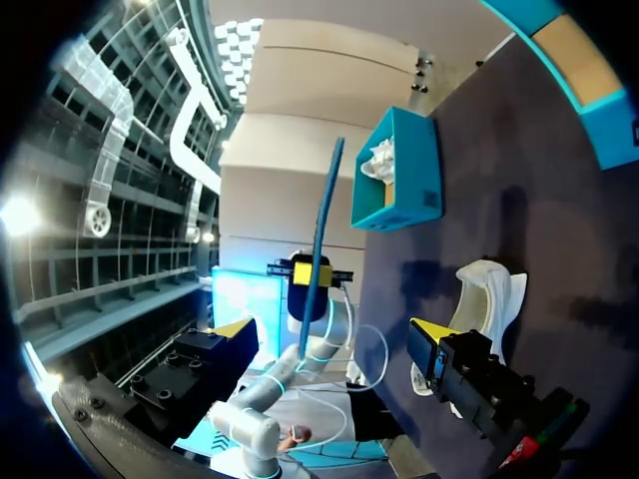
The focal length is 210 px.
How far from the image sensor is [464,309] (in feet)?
0.921

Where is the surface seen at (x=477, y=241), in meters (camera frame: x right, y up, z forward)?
(0.288, 0.007, 0.349)

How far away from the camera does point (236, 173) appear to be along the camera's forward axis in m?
1.621

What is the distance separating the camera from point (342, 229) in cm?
202.3

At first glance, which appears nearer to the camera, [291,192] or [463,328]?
[463,328]

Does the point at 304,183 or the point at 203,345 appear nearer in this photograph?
the point at 203,345

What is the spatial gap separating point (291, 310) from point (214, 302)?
1706 millimetres

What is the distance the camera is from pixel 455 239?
0.419 meters

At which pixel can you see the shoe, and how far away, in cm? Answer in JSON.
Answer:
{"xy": [489, 293], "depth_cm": 22.3}

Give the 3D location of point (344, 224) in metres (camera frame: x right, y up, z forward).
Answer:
(0.108, 0.205, 1.996)

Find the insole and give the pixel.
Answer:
(324, 221)

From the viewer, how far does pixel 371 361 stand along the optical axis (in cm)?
78.4

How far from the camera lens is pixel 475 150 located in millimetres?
346

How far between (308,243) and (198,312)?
629.8 cm

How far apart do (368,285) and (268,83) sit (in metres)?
2.129

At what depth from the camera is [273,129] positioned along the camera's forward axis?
1782 millimetres

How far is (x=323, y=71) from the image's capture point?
1595 mm

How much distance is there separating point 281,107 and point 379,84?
1.085 metres
